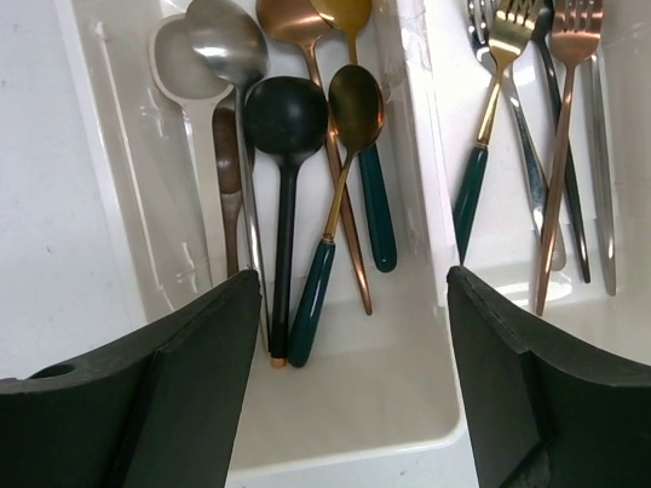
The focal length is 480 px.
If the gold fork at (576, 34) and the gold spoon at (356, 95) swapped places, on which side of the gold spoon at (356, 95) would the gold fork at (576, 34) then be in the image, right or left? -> left
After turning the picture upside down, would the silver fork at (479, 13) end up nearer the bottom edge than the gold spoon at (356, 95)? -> yes
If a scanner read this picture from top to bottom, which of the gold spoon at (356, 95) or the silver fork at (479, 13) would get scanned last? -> the gold spoon
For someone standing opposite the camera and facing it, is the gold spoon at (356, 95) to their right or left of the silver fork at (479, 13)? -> right
